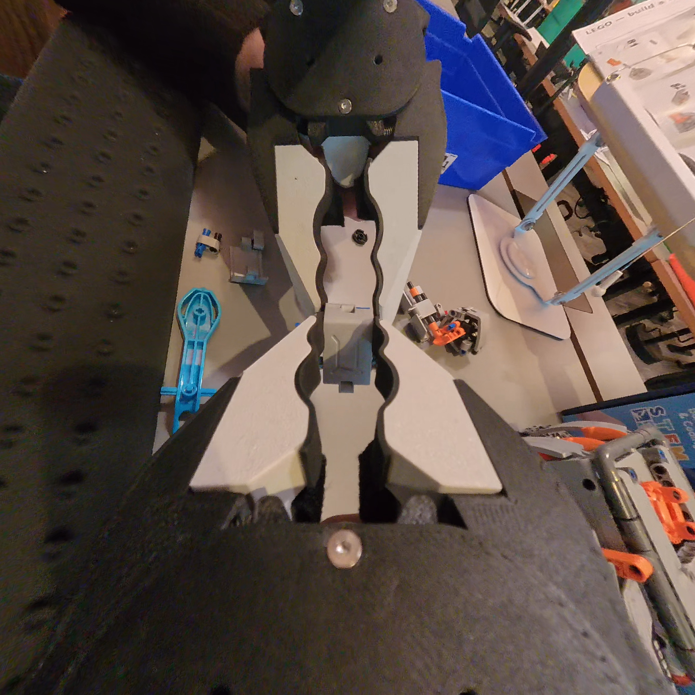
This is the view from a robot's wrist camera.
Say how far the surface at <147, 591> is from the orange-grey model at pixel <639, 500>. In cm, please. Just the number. 20.5
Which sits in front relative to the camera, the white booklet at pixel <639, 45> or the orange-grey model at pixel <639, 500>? orange-grey model
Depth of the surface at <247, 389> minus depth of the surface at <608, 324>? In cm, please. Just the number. -42.4
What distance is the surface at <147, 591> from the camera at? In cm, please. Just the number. 4.4
